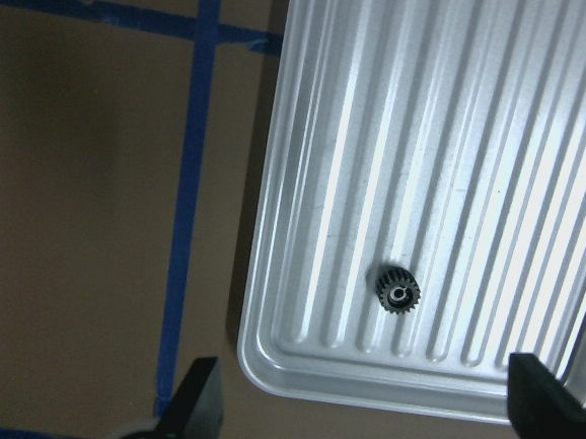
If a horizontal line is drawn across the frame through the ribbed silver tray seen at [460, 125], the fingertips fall below it.
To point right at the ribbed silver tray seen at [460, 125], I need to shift 2.1 inches to the right and 3.3 inches up.
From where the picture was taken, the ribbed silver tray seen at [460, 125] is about 9.2 inches away.
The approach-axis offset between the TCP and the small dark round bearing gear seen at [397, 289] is 3.4 inches.
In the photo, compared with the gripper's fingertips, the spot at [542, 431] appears lower.
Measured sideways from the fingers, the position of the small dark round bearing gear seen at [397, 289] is 1.0 inches to the right.
